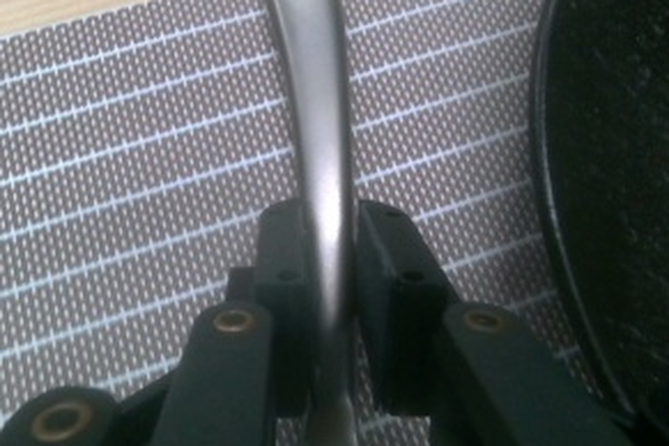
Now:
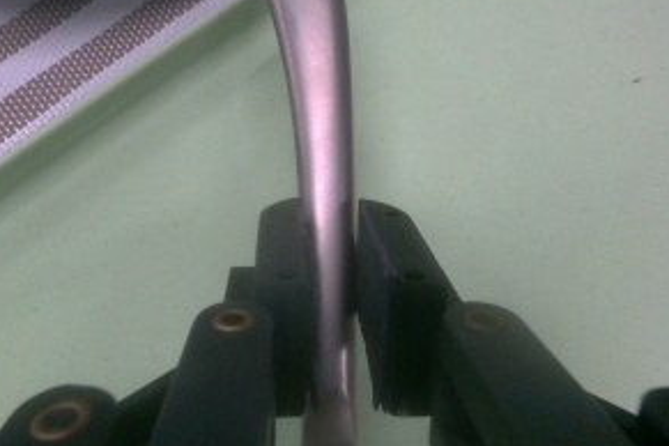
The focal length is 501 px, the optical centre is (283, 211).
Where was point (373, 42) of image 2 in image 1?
out of view
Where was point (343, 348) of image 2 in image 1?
moved
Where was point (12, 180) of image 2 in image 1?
out of view
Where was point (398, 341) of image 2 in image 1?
on the gripper
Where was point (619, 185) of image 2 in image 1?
out of view
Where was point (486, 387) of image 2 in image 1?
on the gripper
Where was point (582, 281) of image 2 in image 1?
out of view
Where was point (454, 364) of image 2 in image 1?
on the gripper
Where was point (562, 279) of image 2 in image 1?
out of view
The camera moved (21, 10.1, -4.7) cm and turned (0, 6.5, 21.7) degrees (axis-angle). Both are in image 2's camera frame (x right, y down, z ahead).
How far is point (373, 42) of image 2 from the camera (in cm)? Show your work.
In image 1: out of view, so can't triangulate
Depth ≈ 15.3 cm
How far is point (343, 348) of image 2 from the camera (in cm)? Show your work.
In image 1: it moved, so can't triangulate
Depth ≈ 9.4 cm
